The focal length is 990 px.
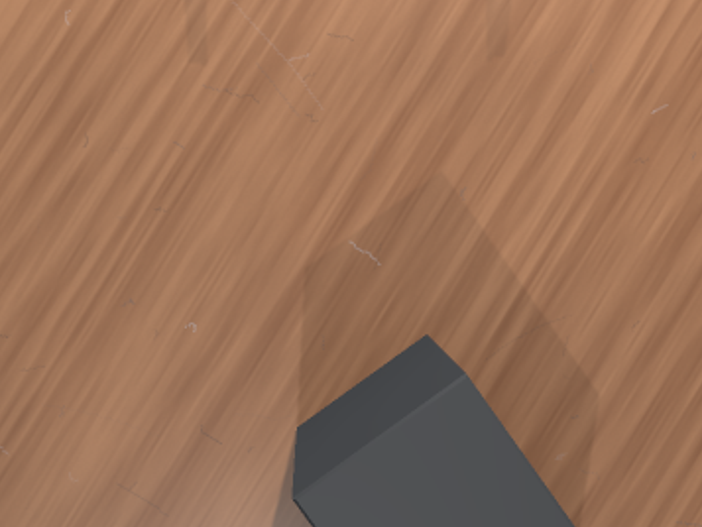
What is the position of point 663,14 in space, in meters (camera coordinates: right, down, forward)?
(0.095, -0.076, 0.300)

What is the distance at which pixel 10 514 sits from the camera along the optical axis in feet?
0.981

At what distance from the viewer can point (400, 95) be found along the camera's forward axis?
0.978 ft

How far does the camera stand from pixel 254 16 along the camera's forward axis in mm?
295

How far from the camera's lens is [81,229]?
0.972 feet

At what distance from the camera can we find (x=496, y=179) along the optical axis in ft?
0.986

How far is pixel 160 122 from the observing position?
296 mm

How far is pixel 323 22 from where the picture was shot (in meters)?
0.296

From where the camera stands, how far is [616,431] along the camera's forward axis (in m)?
0.305

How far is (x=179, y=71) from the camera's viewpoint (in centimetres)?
29.5
